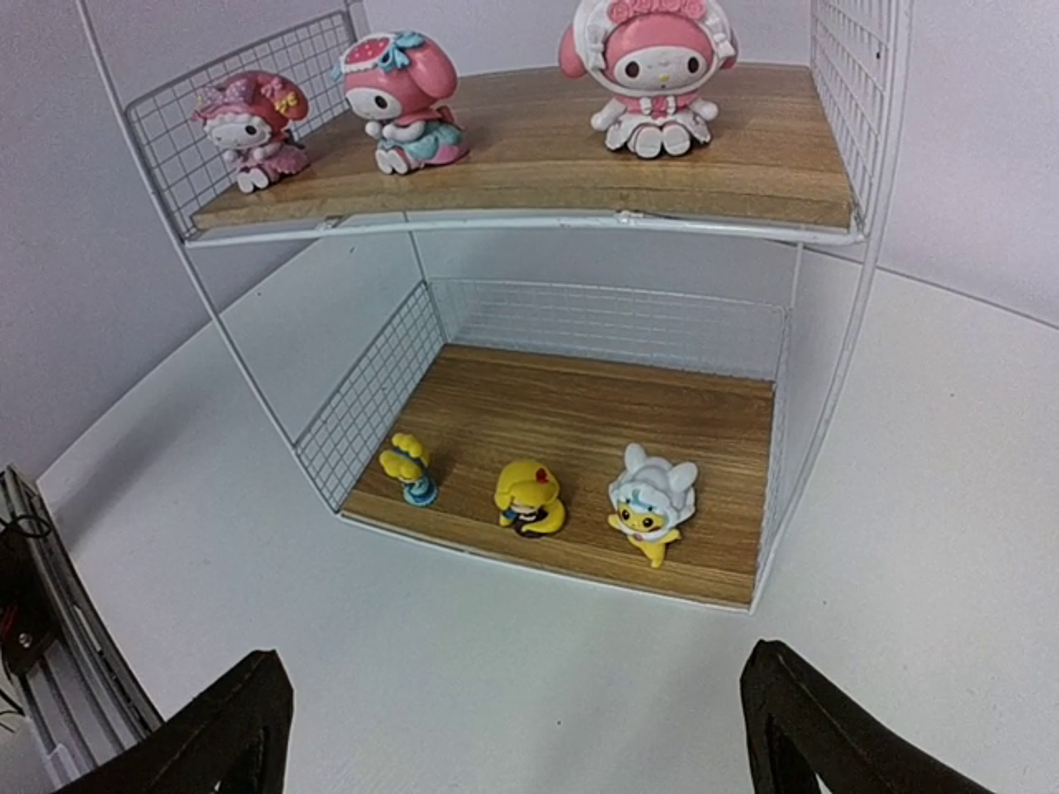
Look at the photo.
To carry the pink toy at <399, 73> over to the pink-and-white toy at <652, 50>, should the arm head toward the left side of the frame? no
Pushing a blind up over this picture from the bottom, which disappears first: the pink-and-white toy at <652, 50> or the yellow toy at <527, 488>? the yellow toy
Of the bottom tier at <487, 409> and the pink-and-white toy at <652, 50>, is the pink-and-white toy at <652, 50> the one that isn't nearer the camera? no
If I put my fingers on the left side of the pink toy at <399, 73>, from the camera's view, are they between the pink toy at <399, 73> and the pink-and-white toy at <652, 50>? no
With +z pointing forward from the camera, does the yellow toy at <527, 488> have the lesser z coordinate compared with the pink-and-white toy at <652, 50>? no
